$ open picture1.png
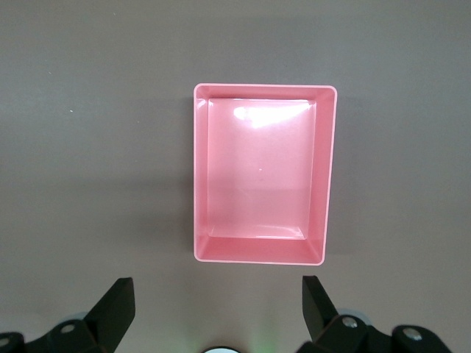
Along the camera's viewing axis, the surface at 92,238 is 641 mm out.
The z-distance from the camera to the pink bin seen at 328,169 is 503 mm.
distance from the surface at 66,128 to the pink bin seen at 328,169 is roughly 540 mm
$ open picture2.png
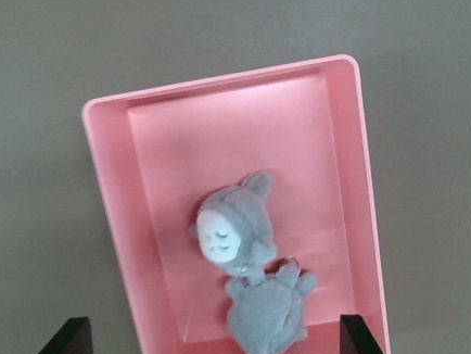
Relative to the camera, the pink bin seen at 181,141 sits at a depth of 469 mm.
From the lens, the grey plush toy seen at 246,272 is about 441 mm away.
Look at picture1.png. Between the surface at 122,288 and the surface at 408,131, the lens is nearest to the surface at 122,288.
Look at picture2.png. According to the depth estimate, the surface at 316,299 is 509 mm from the camera.
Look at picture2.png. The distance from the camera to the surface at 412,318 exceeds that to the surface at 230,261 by 86 mm.
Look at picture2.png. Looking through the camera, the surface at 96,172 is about 479 mm away.
